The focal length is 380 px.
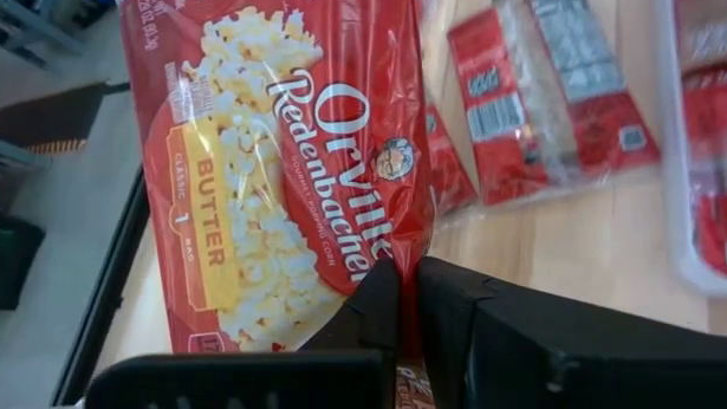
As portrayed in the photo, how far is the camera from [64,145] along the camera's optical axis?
2.598m

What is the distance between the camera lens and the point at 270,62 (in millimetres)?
123

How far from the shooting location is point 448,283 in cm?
7.8

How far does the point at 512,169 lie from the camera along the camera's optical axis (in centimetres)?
26.9

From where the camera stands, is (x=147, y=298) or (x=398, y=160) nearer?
(x=398, y=160)

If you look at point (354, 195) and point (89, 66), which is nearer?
point (354, 195)

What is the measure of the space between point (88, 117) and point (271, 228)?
314.9cm

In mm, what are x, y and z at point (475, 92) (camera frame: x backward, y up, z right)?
(-301, 88, 89)

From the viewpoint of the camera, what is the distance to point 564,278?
0.243 m

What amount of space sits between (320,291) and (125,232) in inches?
15.93

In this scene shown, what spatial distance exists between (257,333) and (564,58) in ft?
0.913

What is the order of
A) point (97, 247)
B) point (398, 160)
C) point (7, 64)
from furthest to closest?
1. point (7, 64)
2. point (97, 247)
3. point (398, 160)

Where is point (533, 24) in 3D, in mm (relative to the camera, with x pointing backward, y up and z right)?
(-302, 143, 135)

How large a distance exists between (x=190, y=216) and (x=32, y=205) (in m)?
3.144

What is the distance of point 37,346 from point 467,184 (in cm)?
249.0

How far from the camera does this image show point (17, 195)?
2.608 m

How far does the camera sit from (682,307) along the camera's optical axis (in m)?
0.213

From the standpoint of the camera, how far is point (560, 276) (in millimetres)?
245

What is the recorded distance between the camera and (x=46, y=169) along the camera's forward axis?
258.4 centimetres

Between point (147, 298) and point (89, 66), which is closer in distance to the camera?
point (147, 298)

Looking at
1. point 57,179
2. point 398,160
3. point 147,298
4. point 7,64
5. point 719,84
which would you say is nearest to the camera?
point 398,160

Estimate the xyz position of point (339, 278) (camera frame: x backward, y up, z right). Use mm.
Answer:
(-115, -22, -7)

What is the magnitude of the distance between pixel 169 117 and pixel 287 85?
46mm
